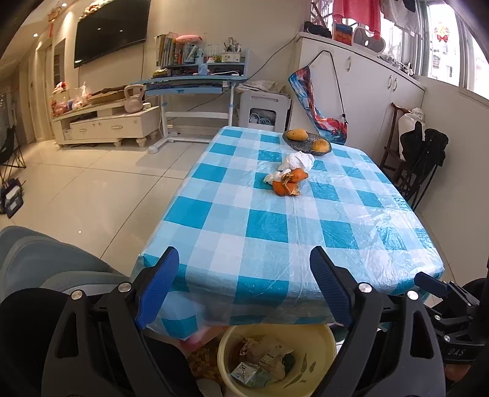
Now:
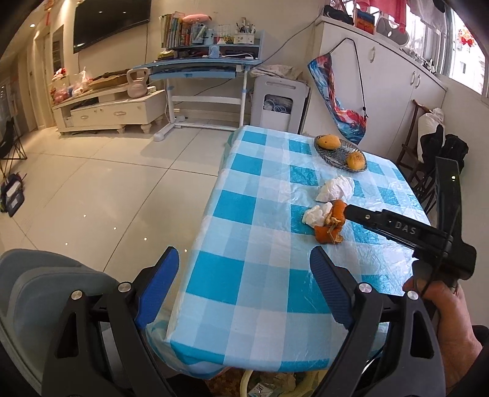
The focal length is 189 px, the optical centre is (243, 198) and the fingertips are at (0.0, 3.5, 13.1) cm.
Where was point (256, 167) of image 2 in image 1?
[230, 150]
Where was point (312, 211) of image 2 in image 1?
[271, 173]
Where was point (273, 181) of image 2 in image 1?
[243, 159]
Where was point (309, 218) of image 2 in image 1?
[268, 177]
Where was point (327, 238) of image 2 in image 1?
[284, 190]
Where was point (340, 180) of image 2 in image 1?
[299, 154]
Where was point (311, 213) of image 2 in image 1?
[271, 174]
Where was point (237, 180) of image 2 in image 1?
[213, 158]
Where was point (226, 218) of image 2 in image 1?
[202, 178]
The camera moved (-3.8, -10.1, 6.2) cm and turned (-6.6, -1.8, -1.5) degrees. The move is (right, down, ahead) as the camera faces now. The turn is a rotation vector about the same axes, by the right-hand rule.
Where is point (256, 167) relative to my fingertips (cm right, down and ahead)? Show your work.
In image 1: (230, 150)
Lens distortion: small
Corrected for the turn = (230, 150) rotated by (6.6, 1.8, 1.5) degrees = (237, 126)
Shift in y = 126 − 167 = -41 px
Pixels from centre = 126 − 198 = -72 px
Depth = (focal length × move down − pixels from centre × move ahead) ÷ shift = (189 × (-10.1) − (-72) × 6.2) ÷ (-41) = (-1908.9 − (-446.4)) ÷ (-41) = -1462.5 ÷ (-41) = 35.7 cm
Right of the camera ≈ 2.5 cm
Down from the camera ≈ -6.0 cm
Offset = (right, down, depth) − fingertips = (2.5, -6.0, 35.7) − (0.0, 3.5, 13.1) = (2.5, -9.5, 22.6) cm
If I closed now, would that point be between the fingertips? no
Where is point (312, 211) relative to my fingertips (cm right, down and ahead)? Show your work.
In image 1: (271, 173)
Lens distortion: small
Corrected for the turn = (271, 173) rotated by (6.6, 1.8, 1.5) degrees = (279, 151)
Shift in y = 151 − 211 = -60 px
Pixels from centre = 151 − 198 = -47 px
Depth = (focal length × move down − pixels from centre × move ahead) ÷ shift = (189 × (-10.1) − (-47) × 6.2) ÷ (-60) = (-1908.9 − (-291.4)) ÷ (-60) = -1617.5 ÷ (-60) = 27.0 cm
Right of the camera ≈ 10.4 cm
Down from the camera ≈ 2.0 cm
Offset = (right, down, depth) − fingertips = (10.4, 2.0, 27.0) − (0.0, 3.5, 13.1) = (10.4, -1.5, 13.9) cm
If I closed now, would that point be between the fingertips? no
